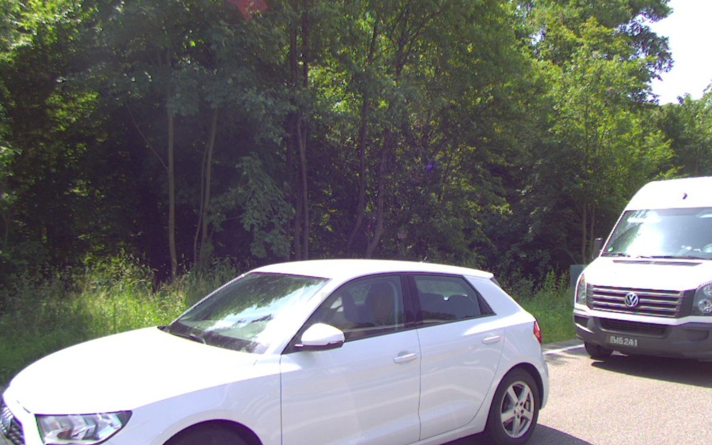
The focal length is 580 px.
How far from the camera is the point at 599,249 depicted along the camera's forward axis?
28.9ft

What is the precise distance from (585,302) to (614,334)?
1.98ft

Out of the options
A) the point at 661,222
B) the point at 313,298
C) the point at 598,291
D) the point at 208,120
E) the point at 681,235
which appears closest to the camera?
the point at 313,298

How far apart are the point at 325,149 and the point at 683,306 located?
15.7m

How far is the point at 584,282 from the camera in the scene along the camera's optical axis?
7.98 metres

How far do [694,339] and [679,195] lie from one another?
8.07ft

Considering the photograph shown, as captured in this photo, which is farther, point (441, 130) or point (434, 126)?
point (441, 130)

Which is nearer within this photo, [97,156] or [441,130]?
[97,156]

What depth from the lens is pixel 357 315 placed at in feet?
13.2

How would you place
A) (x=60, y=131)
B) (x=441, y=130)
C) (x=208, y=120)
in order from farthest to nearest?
1. (x=441, y=130)
2. (x=60, y=131)
3. (x=208, y=120)

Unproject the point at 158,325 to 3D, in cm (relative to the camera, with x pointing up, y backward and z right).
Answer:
(-72, -420, -144)

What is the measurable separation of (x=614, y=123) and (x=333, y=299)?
29.5 meters

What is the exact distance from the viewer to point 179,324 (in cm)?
397

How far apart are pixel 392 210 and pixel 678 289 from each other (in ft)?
47.1

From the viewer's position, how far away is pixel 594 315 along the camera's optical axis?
763cm

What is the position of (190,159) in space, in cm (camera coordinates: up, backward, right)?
(186, -1804, -511)

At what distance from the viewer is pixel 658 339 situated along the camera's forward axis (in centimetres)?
683

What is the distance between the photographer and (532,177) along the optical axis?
30893 mm

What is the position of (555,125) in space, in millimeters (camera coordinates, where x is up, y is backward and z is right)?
(5181, -32879, 11066)

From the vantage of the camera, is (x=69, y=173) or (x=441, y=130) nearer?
(x=69, y=173)

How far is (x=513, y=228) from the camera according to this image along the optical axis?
93.4 ft

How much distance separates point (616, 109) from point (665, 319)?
77.0 feet

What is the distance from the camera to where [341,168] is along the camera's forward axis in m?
23.4
